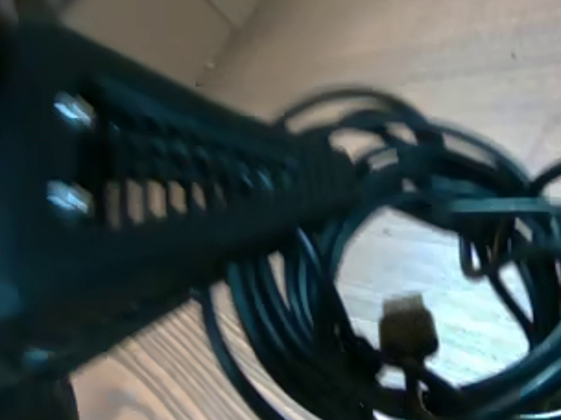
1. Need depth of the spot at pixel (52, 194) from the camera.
The camera is 11.2 cm from the spot at pixel (52, 194).
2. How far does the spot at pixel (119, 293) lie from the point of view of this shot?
It's about 11.7 cm away.
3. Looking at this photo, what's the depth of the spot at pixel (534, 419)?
It's about 13.4 cm away.
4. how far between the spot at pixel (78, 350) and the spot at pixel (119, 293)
roughly 2.0 cm
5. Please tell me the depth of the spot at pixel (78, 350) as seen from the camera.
Around 12.9 cm.
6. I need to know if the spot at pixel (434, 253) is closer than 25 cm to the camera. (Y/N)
N
